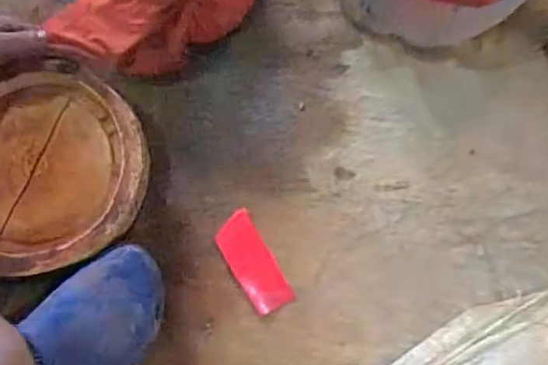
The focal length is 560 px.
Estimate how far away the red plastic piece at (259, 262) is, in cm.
61.3
